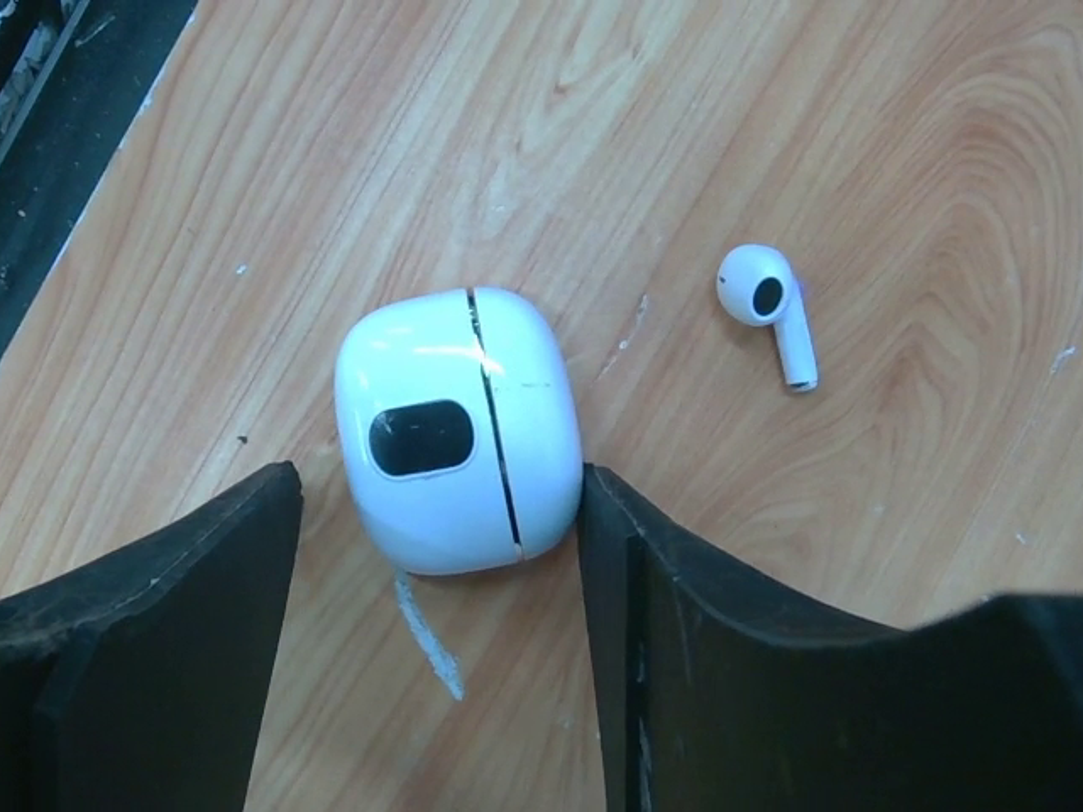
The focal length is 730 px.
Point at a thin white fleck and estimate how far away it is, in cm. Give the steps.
Position in the image: (427, 641)
Edge pixels: (394, 578), (462, 697)
Size in the image = √((462 − 394)² + (697 − 578)²) = 137 px
True size ≈ 2.9 cm
Depth = focal length × true size / size in the image = 730 × 2.9 / 137 = 15.5 cm
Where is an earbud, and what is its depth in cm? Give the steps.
Position in the image: (757, 286)
Edge pixels: (736, 246), (808, 390)
Size in the image = √((808 − 736)² + (390 − 246)²) = 161 px
True size ≈ 3.3 cm
Depth = focal length × true size / size in the image = 730 × 3.3 / 161 = 15.0 cm
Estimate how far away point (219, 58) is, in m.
0.16
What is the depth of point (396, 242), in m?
0.16
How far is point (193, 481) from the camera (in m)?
0.16
